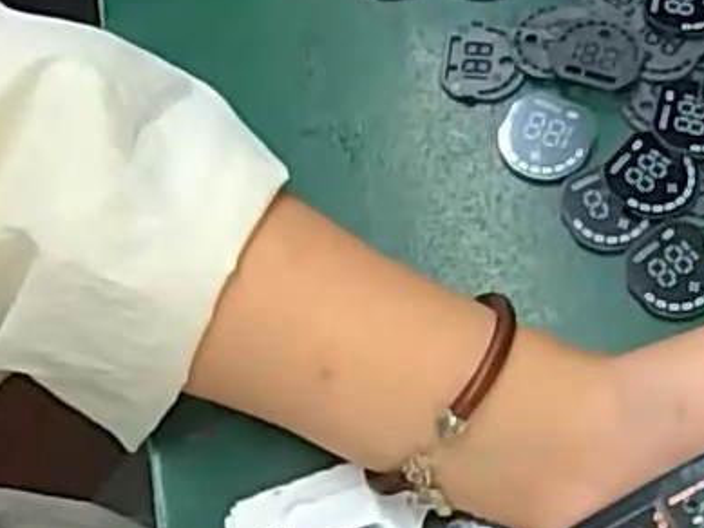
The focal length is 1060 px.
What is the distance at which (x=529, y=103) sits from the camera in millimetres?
351

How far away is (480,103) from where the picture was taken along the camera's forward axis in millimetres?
360

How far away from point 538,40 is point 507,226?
0.227ft

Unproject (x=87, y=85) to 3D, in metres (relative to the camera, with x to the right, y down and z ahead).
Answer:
(-0.069, -0.049, 0.303)

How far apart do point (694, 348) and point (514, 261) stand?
0.089 metres

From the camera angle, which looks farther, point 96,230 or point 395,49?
point 395,49

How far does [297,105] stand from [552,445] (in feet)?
0.525

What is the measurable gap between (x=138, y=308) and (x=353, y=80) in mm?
121

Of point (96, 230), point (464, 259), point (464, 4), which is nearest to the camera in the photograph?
point (96, 230)

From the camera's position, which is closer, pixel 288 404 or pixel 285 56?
pixel 288 404

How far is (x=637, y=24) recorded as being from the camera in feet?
1.156

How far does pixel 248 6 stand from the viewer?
38.9cm

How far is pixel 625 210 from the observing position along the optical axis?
33.0cm

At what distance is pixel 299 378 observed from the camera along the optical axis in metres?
0.296

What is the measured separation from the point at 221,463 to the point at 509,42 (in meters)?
0.167

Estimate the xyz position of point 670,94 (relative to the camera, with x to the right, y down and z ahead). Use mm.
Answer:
(107, -57, 342)

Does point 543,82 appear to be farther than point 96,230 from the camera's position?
Yes

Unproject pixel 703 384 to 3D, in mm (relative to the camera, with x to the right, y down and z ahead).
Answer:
(87, 30, 254)

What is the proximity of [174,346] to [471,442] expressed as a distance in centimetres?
8.3

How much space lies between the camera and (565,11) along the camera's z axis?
0.363 m

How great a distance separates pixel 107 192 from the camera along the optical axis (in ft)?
0.962

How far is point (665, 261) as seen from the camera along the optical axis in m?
0.322

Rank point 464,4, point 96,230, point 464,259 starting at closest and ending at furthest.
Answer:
point 96,230
point 464,259
point 464,4
